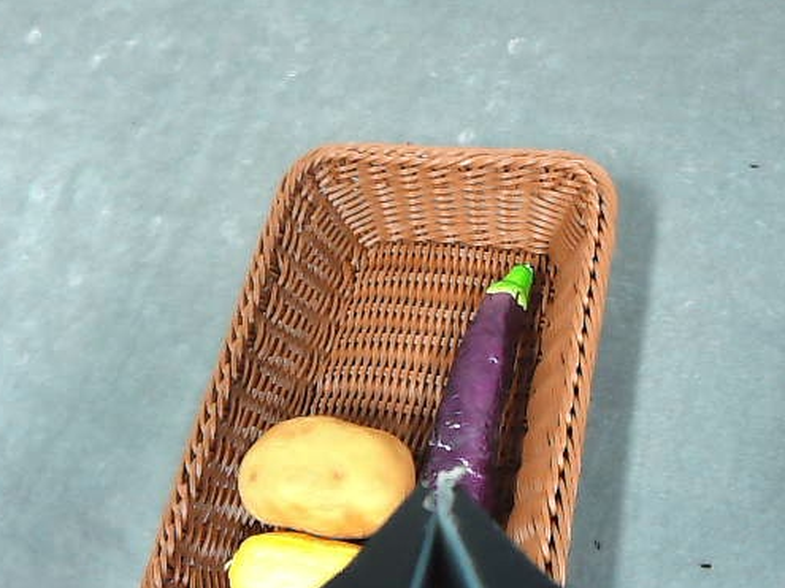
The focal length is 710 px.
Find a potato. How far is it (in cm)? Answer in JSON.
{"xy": [325, 476], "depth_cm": 33.1}
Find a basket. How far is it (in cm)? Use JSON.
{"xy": [570, 316], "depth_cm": 35.9}
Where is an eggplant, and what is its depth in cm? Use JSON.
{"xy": [478, 387], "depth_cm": 35.7}
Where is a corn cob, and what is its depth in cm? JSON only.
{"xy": [284, 571], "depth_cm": 33.4}
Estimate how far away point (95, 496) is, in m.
0.42
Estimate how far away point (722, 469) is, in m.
0.37
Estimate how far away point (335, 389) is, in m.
0.42
